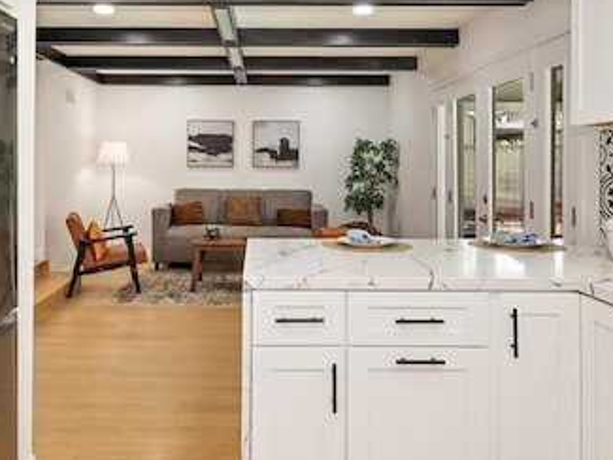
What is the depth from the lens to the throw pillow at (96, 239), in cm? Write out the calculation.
Edge pixels: (91, 221), (102, 260)
Physical size across the view ≈ 39.5 cm
Size in the image = √((102 - 91)² + (260 - 221)²) = 41 px
Focal length ≈ 620 px
Depth = focal length · physical size / size in the image = 620 · 39.5 / 41 = 597.3 cm
